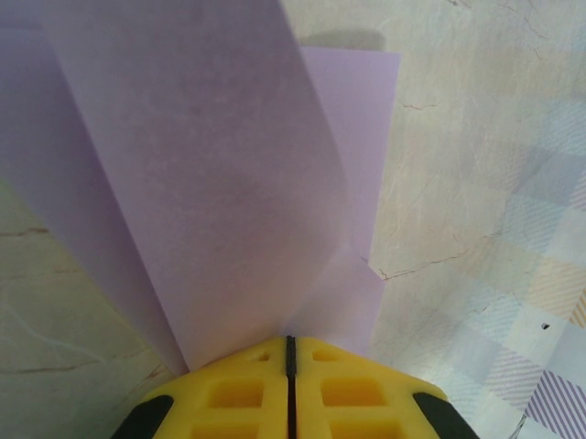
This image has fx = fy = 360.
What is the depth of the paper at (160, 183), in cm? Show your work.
Actual size ≈ 5.7 cm
Edges: (26, 200), (339, 161)
Apparent size = √((339 - 26)² + (200 - 161)²) = 315 px
Distance from the camera = focal length × actual size / apparent size = 360 × 5.7 / 315 = 6.5 cm
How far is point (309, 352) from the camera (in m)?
0.080
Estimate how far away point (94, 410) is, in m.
0.064
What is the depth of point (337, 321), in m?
0.103
